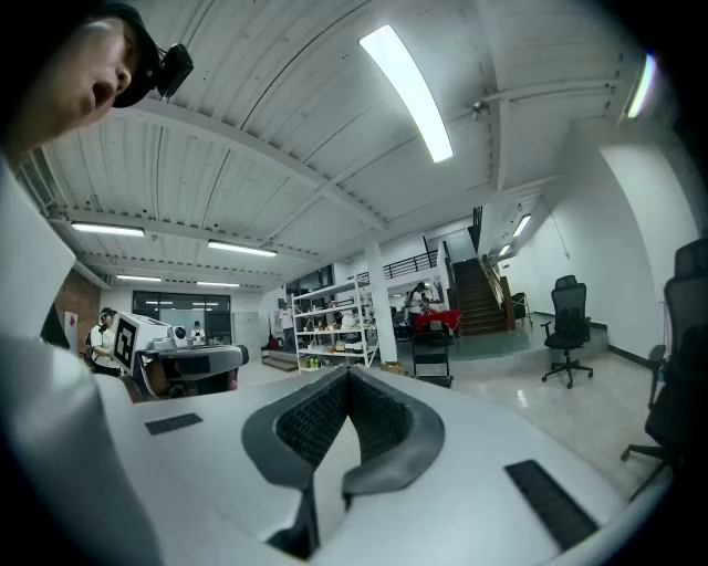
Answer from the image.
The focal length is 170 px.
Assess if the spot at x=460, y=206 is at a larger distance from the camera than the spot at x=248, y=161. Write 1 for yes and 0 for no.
1
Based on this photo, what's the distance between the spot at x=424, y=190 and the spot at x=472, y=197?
Close to 0.84m.
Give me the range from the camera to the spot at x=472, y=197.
Looks like 2.11m.
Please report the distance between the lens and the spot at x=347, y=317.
The depth is 2.99m.
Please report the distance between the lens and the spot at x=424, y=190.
Close to 2.18m.
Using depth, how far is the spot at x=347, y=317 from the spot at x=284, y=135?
Looks like 2.74m.
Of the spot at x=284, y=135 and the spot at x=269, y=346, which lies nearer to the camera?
It looks like the spot at x=284, y=135 is nearer.
